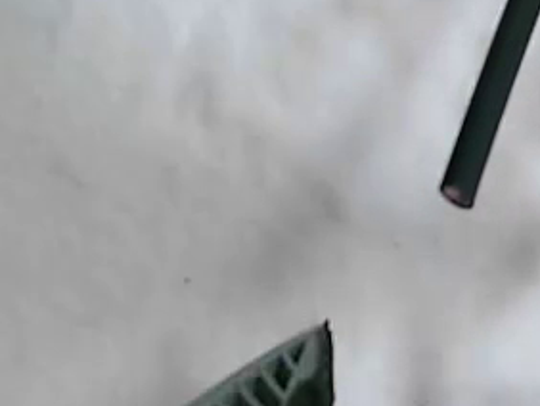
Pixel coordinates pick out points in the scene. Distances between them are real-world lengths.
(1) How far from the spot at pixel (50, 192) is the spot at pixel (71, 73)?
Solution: 0.022 meters
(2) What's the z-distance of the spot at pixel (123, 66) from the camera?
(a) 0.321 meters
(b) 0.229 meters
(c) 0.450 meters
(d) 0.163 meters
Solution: d
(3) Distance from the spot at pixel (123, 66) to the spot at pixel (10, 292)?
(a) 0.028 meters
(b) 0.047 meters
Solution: b
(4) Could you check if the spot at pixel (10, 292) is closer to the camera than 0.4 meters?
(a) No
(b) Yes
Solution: b
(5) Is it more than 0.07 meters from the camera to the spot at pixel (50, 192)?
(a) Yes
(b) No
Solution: a
